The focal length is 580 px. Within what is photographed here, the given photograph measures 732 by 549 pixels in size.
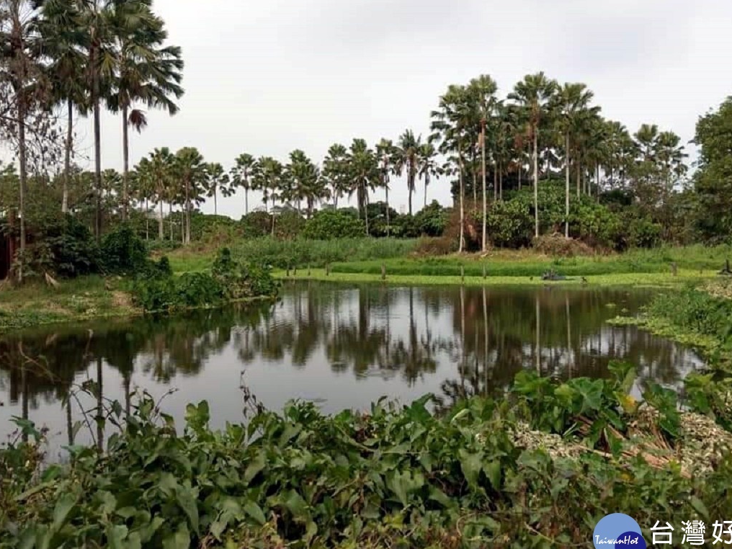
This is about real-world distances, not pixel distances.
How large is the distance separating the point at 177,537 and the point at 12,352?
10.3 meters

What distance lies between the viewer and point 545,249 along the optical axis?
36.4m

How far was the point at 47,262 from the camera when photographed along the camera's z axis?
18.4m

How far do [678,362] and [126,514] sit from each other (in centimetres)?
955

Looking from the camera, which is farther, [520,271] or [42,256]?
[520,271]

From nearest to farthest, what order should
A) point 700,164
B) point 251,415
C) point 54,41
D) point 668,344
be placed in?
point 251,415, point 668,344, point 54,41, point 700,164

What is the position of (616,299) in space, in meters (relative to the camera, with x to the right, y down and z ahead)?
(8.64, 0.85, 19.92)

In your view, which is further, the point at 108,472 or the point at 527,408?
the point at 527,408

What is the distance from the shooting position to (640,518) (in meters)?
3.06

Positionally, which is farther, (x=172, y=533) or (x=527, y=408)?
(x=527, y=408)

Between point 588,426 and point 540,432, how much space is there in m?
0.45

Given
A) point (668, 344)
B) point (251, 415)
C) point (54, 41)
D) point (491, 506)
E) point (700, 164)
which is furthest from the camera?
point (700, 164)

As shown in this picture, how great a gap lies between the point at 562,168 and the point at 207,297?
3942 centimetres

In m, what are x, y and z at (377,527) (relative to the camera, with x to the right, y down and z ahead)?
(0.06, 1.33, 3.10)

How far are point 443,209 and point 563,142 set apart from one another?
13.6 meters

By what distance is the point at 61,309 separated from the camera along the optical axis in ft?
55.4

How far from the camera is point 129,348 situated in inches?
485

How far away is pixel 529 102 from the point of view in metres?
37.6

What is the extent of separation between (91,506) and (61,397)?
6400mm

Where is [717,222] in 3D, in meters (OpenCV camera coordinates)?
(12.34, -1.81, 20.10)

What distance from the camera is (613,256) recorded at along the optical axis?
3563cm

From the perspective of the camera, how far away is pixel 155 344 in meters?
12.9

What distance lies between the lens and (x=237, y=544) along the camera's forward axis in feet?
9.61
